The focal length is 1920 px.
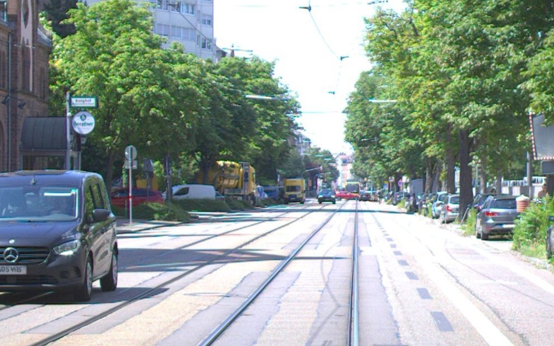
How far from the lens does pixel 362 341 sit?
65.5 feet

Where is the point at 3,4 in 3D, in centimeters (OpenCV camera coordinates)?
(-1101, -675, 7827)

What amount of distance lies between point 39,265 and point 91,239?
1025mm

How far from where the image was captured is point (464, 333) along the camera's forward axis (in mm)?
21398

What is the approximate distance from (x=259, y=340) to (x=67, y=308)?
5.76m

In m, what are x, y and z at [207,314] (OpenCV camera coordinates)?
(-0.87, 1.76, 24.06)

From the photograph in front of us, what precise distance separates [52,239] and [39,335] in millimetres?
5698

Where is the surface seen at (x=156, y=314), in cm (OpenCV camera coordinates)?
(-149, 174, 2377)

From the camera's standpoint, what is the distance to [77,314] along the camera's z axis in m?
23.9

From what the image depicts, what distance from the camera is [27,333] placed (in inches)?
816

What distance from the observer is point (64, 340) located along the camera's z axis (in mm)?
19704

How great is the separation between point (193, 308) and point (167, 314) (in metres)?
1.49

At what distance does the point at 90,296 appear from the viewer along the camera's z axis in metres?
27.5

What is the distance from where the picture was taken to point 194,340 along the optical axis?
1993 cm

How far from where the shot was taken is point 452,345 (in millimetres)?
19554

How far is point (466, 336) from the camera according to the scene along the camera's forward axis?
2073cm
